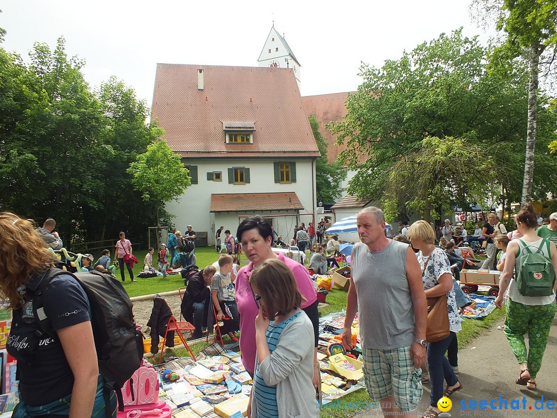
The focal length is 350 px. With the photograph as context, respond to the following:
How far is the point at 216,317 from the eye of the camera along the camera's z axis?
20.2 feet

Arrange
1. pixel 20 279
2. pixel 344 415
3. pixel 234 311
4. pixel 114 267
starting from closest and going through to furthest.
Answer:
pixel 20 279 → pixel 344 415 → pixel 234 311 → pixel 114 267

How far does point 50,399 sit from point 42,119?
2015cm

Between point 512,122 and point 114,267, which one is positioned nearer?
point 114,267

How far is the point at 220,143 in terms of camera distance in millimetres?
28359

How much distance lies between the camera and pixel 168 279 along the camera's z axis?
13.2 metres

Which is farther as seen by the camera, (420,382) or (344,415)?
(344,415)

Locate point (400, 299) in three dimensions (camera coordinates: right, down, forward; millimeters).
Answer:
(952, 703, 2750)

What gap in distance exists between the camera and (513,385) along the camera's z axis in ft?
13.5

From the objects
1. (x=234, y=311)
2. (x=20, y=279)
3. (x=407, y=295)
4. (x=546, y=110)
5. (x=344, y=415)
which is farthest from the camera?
(x=546, y=110)

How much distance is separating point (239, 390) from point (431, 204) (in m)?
13.8

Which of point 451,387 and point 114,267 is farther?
point 114,267

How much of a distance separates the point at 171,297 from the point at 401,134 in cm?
1845

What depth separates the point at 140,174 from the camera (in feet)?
68.2

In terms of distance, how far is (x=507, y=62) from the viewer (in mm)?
11898

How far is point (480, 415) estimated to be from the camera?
3570mm

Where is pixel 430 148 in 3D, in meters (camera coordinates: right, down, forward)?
(6.93, -2.73, 16.09)

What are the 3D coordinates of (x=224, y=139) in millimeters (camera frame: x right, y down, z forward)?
(-4369, -5624, 28688)

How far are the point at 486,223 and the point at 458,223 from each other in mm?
17460

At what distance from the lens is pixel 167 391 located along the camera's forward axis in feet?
14.6

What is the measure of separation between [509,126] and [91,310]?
81.2ft

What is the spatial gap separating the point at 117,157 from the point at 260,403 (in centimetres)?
2289

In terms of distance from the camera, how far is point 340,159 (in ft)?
84.0
